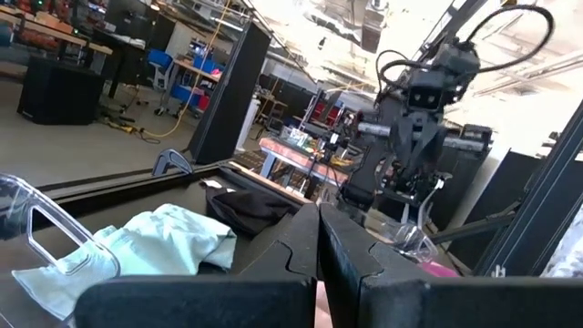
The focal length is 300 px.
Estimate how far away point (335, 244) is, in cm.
7.8
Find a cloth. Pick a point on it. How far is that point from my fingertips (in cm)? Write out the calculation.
Where the fingertips would meet: pixel (320, 218), depth ≈ 11.0 cm
Cloth: pixel (250, 210), depth ≈ 62.8 cm
Forward = object depth − fingertip depth = 62.8 − 11.0 = 51.8 cm
Right of the fingertips ≈ -10.3 cm
Down from the fingertips ≈ 7.5 cm
Distance = √(forward² + right² + down²) = √(51.8² + (-10.3)² + 7.5²) = 53.3 cm
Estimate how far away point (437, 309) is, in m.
0.035
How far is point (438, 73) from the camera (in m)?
0.413
